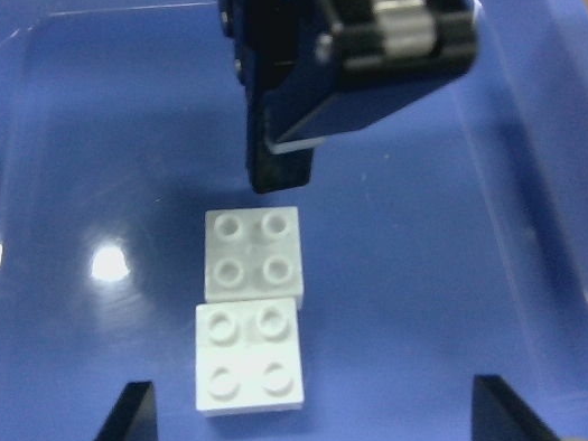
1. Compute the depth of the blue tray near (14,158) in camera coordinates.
That's 21.0cm.
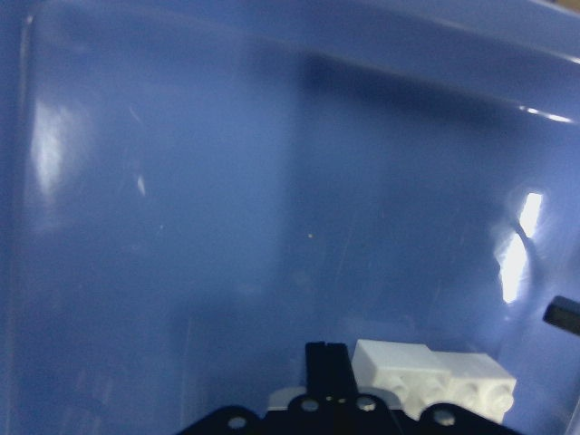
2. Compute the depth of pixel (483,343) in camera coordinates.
That's 20.1cm.
